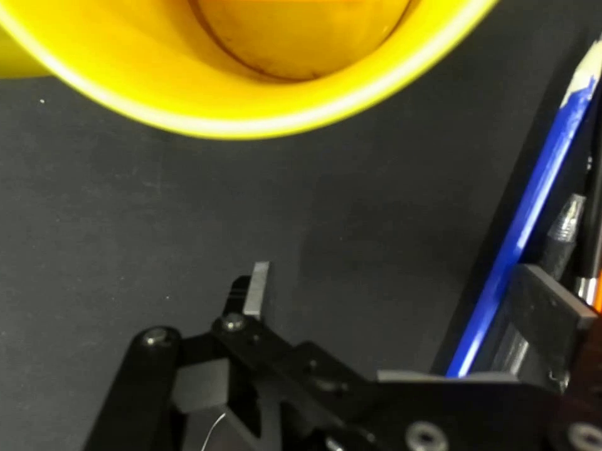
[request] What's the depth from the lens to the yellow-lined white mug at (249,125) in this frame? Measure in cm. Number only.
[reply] 6.0
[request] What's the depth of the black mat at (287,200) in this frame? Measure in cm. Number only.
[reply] 16.4
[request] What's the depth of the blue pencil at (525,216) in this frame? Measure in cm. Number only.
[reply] 15.1
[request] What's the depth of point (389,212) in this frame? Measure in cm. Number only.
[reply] 16.1
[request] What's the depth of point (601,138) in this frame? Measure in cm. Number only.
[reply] 13.9
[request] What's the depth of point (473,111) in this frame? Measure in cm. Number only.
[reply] 14.6
